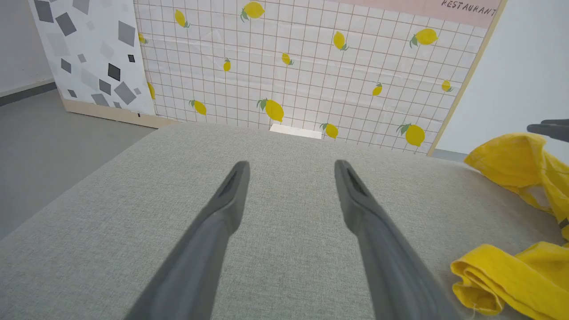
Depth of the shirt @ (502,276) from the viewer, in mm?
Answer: The shirt @ (502,276) sits about 166 mm away.
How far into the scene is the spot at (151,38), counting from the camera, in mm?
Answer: It's roughly 834 mm from the lens.
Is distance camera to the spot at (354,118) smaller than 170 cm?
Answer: Yep
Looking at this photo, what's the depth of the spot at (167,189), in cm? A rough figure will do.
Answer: Estimated at 26 cm.
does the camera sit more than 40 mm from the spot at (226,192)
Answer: Yep
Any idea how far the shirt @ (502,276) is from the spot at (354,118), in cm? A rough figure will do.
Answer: Just about 75 cm.
